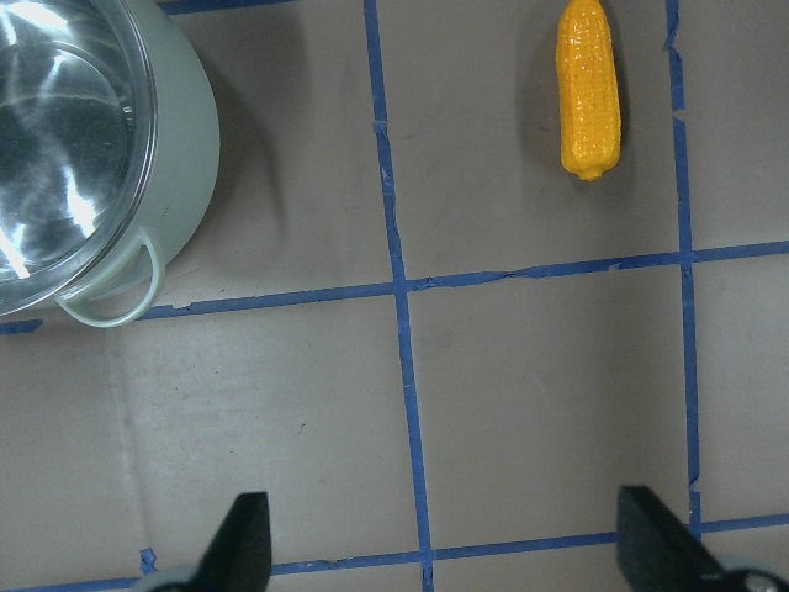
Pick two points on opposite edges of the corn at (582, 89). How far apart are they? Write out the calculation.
Physical span ≈ 4.2 cm
Endpoints: (559, 91), (618, 88)
Apparent span = √((618 - 559)² + (91 - 88)²) = 59 px
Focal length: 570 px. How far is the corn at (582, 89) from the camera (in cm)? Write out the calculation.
Depth = focal length · physical span / apparent span = 570 · 4.2 / 59 = 40.6 cm
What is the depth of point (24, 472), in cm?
48.9
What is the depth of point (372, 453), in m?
0.487
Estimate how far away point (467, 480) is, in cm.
49.0
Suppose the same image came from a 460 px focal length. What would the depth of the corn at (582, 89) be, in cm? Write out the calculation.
Depth = focal length · physical span / apparent span = 460 · 4.2 / 59 = 32.7 cm
